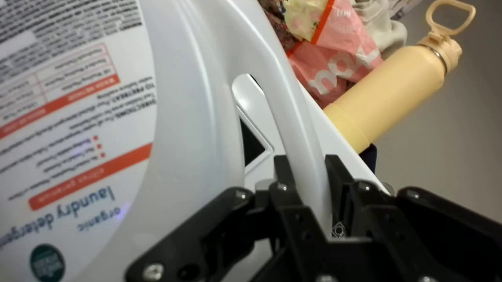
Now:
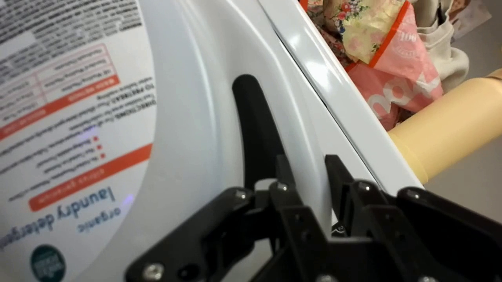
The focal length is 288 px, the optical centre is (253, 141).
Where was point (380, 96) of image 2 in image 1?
[326, 71]
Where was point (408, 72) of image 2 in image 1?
[347, 46]
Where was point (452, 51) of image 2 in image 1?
[392, 23]
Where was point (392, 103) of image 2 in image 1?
[337, 77]
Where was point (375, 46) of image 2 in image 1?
[314, 23]
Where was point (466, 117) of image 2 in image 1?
[398, 83]
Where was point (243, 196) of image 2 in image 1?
on the gripper
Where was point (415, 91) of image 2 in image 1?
[358, 64]
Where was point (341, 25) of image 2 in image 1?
[281, 5]
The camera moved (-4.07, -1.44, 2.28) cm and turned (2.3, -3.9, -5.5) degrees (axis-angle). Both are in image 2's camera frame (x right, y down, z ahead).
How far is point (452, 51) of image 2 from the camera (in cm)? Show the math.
Match in image 1: (392, 23)
Lens distortion: small
With the camera's turn undone = (392, 23) rotated by (-2.3, 3.9, 5.5) degrees = (425, 47)
Disparity in x = 425 - 452 = -27 px
Pixels from centre = 425 - 253 = 172 px
Depth = (focal length · move right - pixels from centre · move ahead) / disparity = (288 · (-4.07) - 172 · 2.28) / (-27) = (-1172.16 - 392.16) / (-27) = -1564.32 / (-27) = 57.9 cm
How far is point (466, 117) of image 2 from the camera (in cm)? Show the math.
Match in image 1: (398, 83)
Lens distortion: small
With the camera's turn undone = (398, 83) rotated by (-2.3, 3.9, 5.5) degrees = (427, 108)
Disparity in x = 427 - 466 = -39 px
Pixels from centre = 427 - 253 = 174 px
Depth = (focal length · move right - pixels from centre · move ahead) / disparity = (288 · (-4.07) - 174 · 2.28) / (-39) = (-1172.16 - 396.72) / (-39) = -1568.88 / (-39) = 40.2 cm
